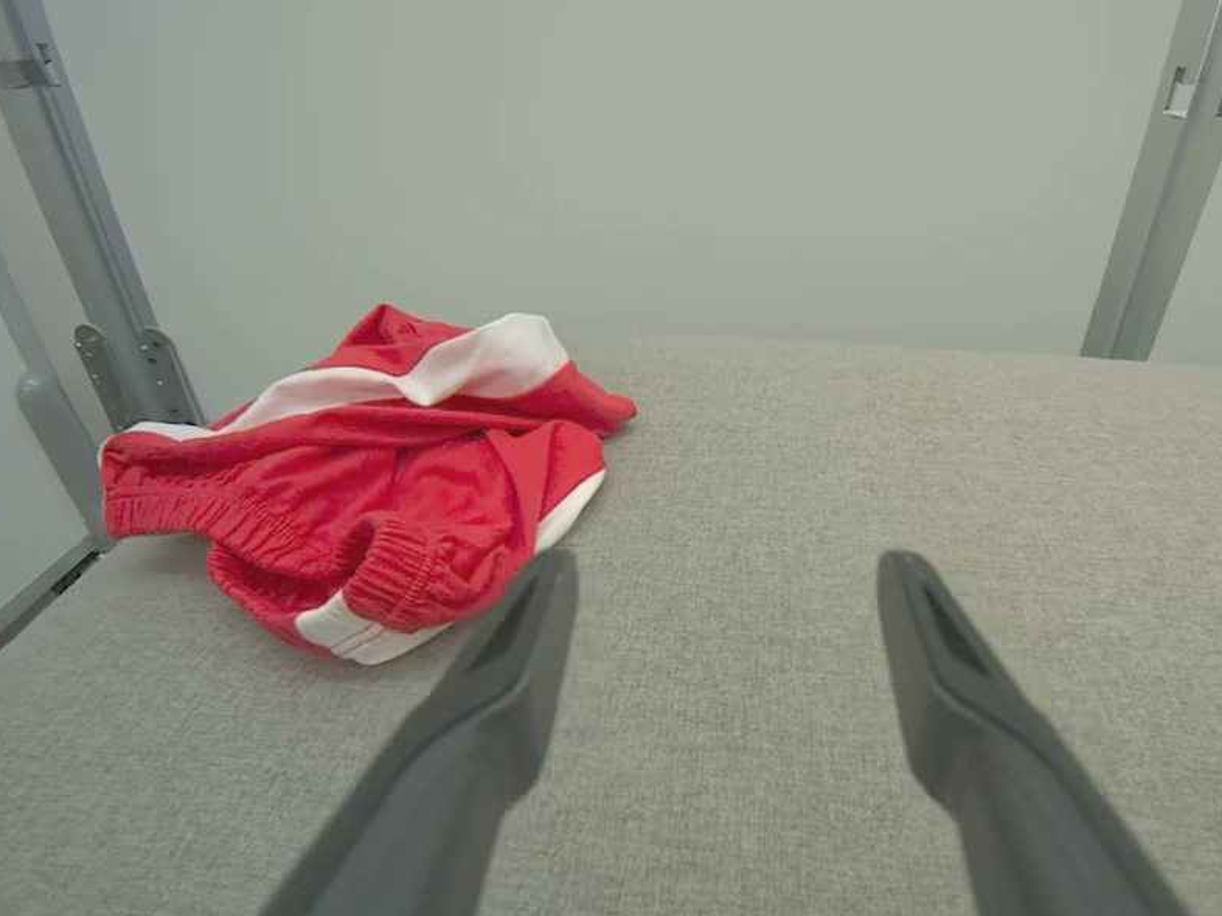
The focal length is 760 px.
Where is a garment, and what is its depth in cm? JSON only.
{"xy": [402, 471], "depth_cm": 30.3}
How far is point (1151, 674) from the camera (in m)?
0.228
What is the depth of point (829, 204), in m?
0.685
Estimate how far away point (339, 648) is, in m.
0.220
